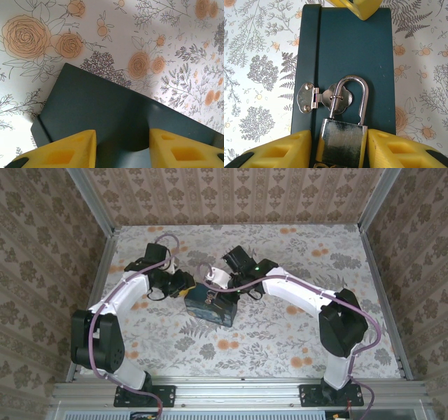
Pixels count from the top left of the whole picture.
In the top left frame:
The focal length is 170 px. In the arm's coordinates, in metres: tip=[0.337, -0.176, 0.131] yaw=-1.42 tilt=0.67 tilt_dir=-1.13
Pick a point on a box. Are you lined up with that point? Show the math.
Box: at (108, 105)
Going straight down, the gripper lands at: (122, 136)
Error right in the picture ≈ 0.002 m
Error up in the picture ≈ 0.012 m
Picture right, in the arm's axes = (cos(yaw), sin(yaw)) = (cos(-1.42), sin(-1.42)) = (0.150, -0.989)
Picture up, in the arm's axes = (-sin(yaw), cos(yaw)) = (0.989, 0.150)
Move = error right × picture right + error up × picture up = 0.002 × (0.150, -0.989) + 0.012 × (0.989, 0.150) = (0.012, 0.000) m
Target = tip + move = (0.337, -0.176) + (0.012, 0.000) = (0.349, -0.176) m
Length of the move = √(0.012² + 0.000²) = 0.012 m
Lined up (within 0.02 m)? 0.012 < 0.02, so yes
